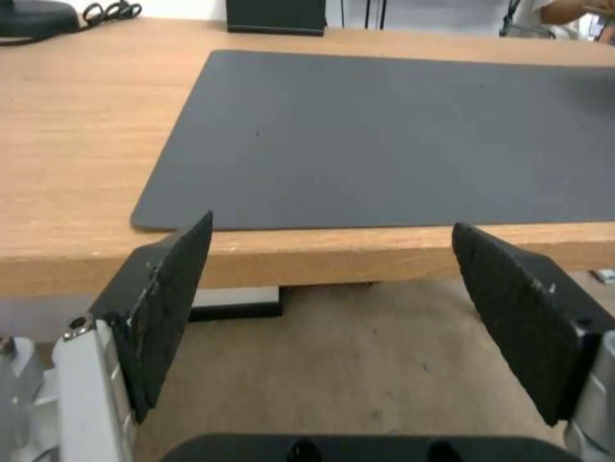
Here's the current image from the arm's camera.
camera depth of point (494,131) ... 0.36 m
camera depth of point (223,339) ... 1.10 m
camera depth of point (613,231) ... 0.25 m
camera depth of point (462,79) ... 0.50 m
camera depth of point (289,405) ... 0.96 m
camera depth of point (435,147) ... 0.32 m
